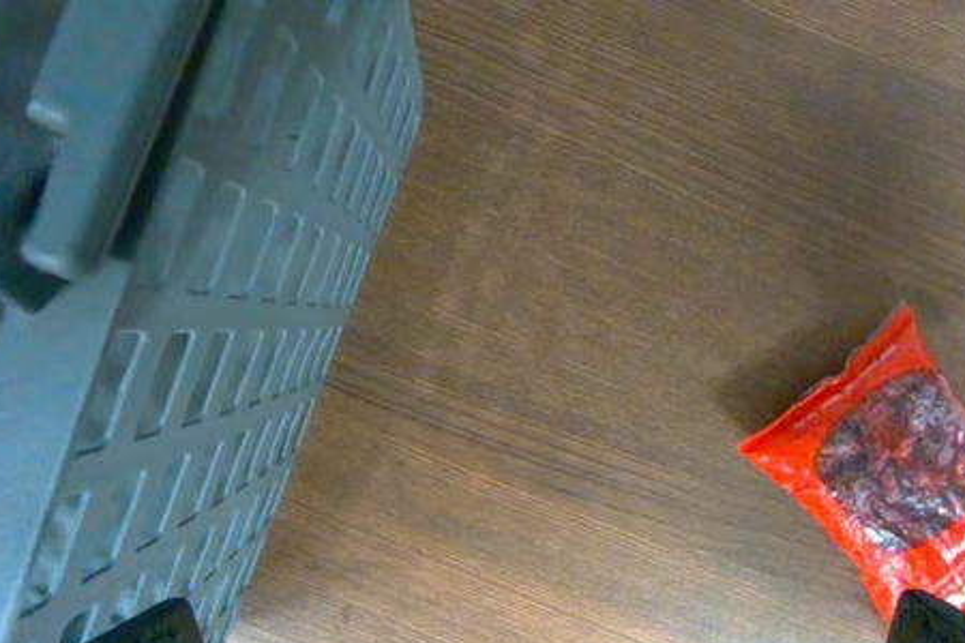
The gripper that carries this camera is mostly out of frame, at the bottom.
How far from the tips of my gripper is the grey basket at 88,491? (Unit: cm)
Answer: About 10.9 centimeters.
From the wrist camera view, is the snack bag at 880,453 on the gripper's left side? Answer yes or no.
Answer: No.
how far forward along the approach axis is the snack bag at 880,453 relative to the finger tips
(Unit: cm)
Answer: About 22.1 centimeters.
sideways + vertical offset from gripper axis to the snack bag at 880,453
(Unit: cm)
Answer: 16.2 centimeters to the right / 10.7 centimeters down.
